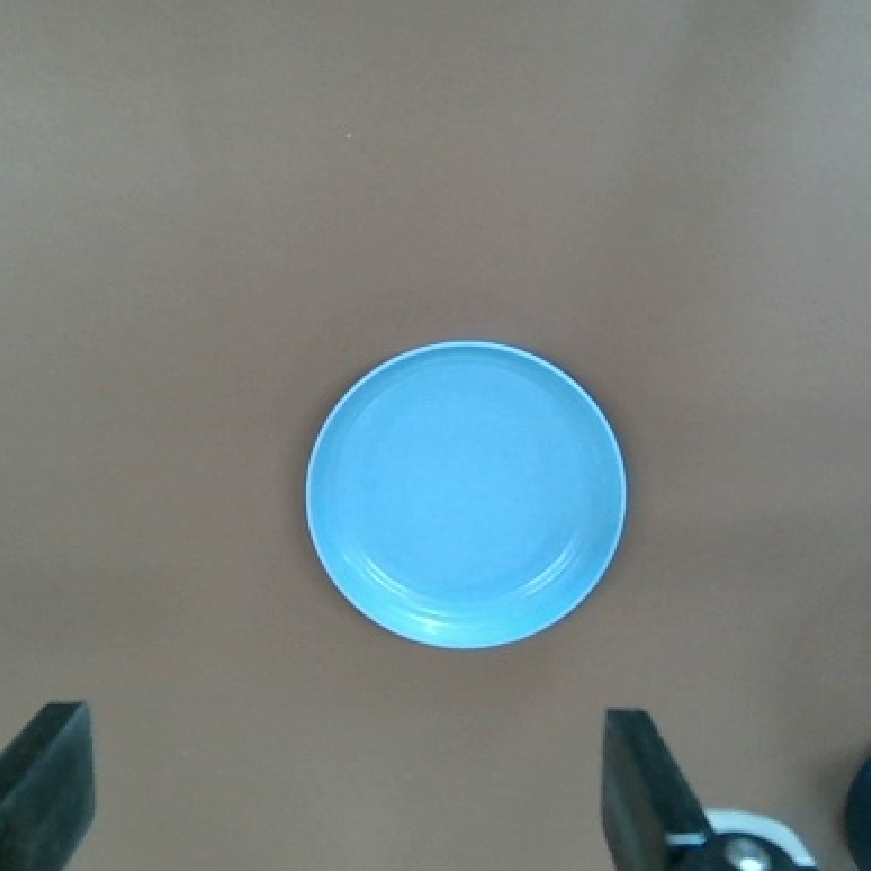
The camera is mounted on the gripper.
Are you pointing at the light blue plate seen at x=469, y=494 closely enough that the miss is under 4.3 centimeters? No.
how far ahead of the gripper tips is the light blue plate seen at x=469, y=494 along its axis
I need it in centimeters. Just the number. 39.5
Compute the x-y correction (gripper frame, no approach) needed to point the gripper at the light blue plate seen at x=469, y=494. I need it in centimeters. right: 5.1, down: 3.8
